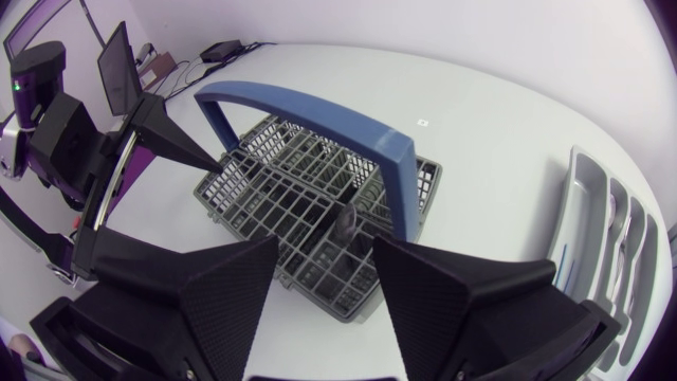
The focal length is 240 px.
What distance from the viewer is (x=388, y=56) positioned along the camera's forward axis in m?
0.570

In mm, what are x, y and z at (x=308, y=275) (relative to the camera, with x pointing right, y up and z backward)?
(-15, -70, -164)

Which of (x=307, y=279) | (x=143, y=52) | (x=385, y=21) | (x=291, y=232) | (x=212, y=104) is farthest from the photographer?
(x=143, y=52)

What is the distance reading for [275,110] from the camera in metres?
0.124

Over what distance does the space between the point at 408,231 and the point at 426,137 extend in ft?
0.919

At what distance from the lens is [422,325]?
6.7 centimetres

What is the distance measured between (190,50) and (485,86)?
1.741 m

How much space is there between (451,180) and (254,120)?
0.425 m

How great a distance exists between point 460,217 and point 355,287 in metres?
0.202

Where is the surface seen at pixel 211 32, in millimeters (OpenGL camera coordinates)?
(-645, 801, -1026)

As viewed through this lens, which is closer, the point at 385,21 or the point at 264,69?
the point at 385,21

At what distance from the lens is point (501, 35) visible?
36.5cm

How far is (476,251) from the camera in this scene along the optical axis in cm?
24.5

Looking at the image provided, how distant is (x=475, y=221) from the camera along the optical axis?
0.878 ft

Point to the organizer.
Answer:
(614, 243)

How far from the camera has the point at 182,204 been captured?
1.346 ft

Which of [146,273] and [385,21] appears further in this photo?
[385,21]

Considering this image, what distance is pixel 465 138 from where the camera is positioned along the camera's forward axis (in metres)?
0.353
